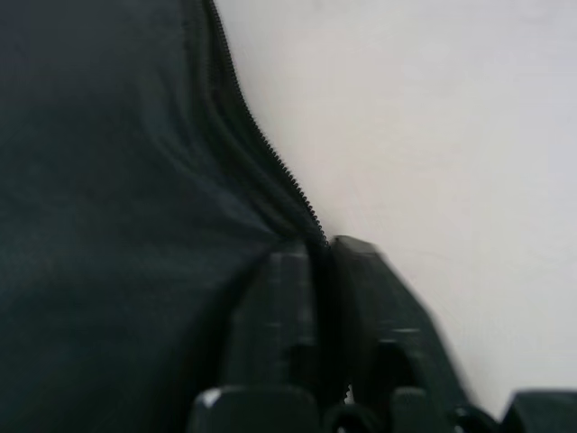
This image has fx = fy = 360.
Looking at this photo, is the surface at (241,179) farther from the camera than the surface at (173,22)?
Nope
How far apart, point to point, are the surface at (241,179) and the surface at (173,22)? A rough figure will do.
Around 0.07 m
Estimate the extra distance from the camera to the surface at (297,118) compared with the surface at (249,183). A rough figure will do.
Around 0.02 m
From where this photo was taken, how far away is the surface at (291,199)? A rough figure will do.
Around 0.10 m
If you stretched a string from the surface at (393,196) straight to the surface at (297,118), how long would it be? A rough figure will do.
Around 0.04 m
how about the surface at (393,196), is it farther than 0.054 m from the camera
Yep
